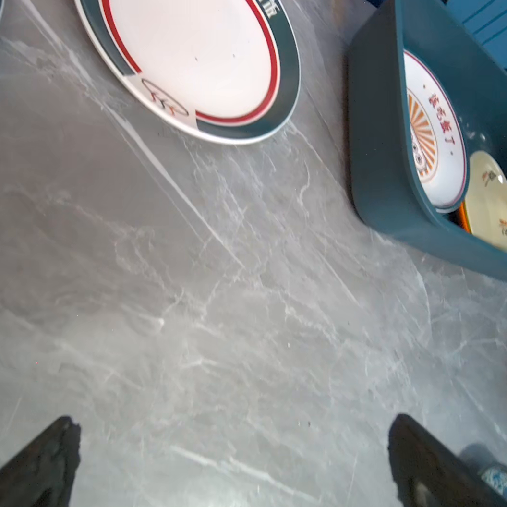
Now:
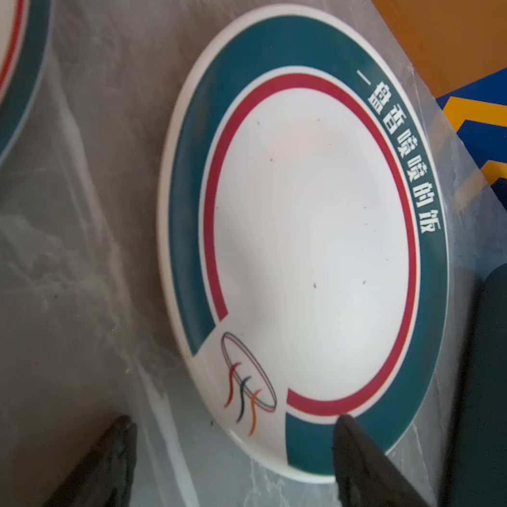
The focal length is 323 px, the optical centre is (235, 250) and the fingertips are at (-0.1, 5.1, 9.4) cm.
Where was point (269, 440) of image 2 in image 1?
[186, 123]
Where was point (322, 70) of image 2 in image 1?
out of view
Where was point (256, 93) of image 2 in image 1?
out of view
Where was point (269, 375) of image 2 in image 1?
[180, 103]
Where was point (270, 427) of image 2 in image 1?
[185, 120]
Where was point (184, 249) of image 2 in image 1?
[101, 32]
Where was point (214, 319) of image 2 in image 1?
[133, 70]
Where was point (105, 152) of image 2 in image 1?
[46, 7]
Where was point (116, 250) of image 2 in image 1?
[72, 53]
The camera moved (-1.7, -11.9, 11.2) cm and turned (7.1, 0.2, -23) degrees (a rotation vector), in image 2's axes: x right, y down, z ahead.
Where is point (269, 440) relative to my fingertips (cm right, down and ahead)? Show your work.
In image 1: (186, 123)
Lens distortion: small, but non-square pixels can throw off triangulation
Estimated depth ≈ 10.9 cm
Right of the camera ≈ 1.2 cm
Down from the camera ≈ 6.0 cm
Offset = (right, down, depth) - fingertips = (1.2, 6.0, 10.9) - (-0.1, 5.1, 9.4) = (1.3, 0.9, 1.5) cm
Between the fingers? maybe
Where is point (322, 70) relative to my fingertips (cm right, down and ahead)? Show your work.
In image 1: out of view, so can't triangulate
Estimated depth ≈ 14.9 cm
Right of the camera ≈ 4.0 cm
Down from the camera ≈ -7.8 cm
Offset = (right, down, depth) - fingertips = (4.0, -7.8, 14.9) - (-0.1, 5.1, 9.4) = (4.1, -12.9, 5.5) cm
Between the fingers? no
